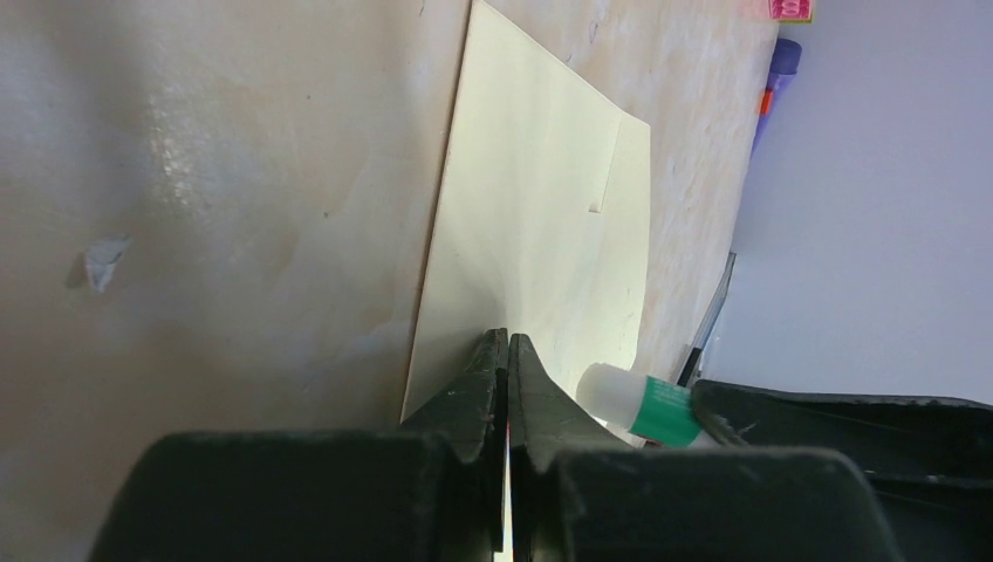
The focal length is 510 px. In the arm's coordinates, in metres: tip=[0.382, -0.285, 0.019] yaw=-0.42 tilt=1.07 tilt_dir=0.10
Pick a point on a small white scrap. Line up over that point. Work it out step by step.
Small white scrap: at (104, 252)
Where the gripper would land: (487, 341)
Offset right in the picture ≈ -0.086 m
Offset up in the picture ≈ 0.056 m
Picture right, in the arm's axes = (cos(yaw), sin(yaw)) = (cos(-0.42), sin(-0.42)) = (0.913, -0.408)
Picture up, in the arm's axes = (-sin(yaw), cos(yaw)) = (0.408, 0.913)
Move = offset right × picture right + offset up × picture up = -0.086 × (0.913, -0.408) + 0.056 × (0.408, 0.913) = (-0.056, 0.086) m
New position = tip + move = (0.382, -0.285) + (-0.056, 0.086) = (0.326, -0.199) m
Distance to move = √((-0.056)² + 0.086²) = 0.103 m
Already lined up (within 0.02 m)? 0.103 ≥ 0.02, so no
